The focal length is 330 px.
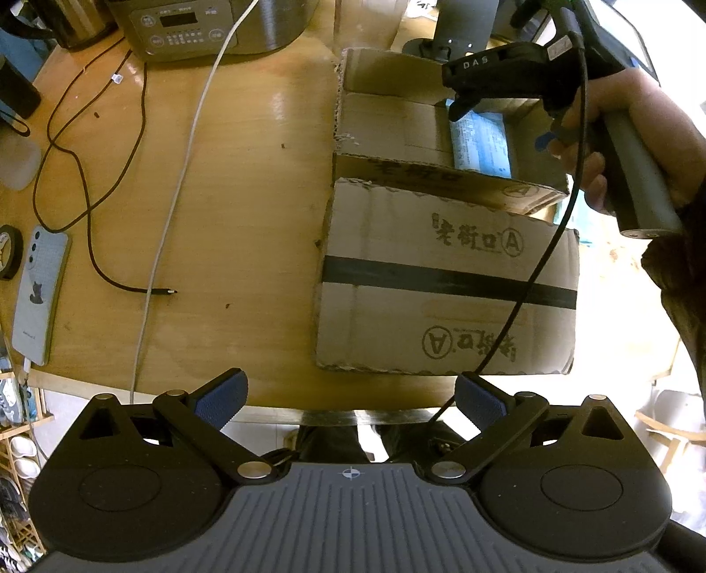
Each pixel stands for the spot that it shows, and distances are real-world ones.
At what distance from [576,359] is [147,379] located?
0.491 meters

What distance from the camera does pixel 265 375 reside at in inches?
11.52

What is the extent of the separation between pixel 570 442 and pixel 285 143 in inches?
13.32

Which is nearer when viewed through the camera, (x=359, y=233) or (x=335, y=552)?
(x=335, y=552)

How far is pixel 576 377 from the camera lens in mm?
338

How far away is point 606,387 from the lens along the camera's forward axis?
1.137 feet

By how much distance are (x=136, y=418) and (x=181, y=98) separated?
0.376 meters

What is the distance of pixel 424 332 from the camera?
0.736 feet

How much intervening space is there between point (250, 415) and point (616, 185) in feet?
1.111

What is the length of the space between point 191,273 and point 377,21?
1.064ft

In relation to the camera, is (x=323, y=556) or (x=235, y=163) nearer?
(x=323, y=556)

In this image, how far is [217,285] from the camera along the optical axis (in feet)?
0.959

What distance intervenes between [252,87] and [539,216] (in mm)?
371

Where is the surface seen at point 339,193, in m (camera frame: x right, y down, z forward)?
(-0.008, -0.073, 0.222)

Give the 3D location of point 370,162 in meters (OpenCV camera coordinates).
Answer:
(0.016, -0.108, 0.247)

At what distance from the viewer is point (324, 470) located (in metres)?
0.061

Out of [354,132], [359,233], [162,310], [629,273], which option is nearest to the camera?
[359,233]

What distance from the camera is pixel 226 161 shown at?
301mm

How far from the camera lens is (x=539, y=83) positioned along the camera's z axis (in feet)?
0.549

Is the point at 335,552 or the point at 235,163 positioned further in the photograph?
the point at 235,163

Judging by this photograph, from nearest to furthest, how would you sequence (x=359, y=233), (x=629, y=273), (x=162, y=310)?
(x=359, y=233) < (x=162, y=310) < (x=629, y=273)

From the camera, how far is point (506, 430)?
0.072 metres

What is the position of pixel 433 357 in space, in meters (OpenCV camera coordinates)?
(0.058, 0.042, 0.224)
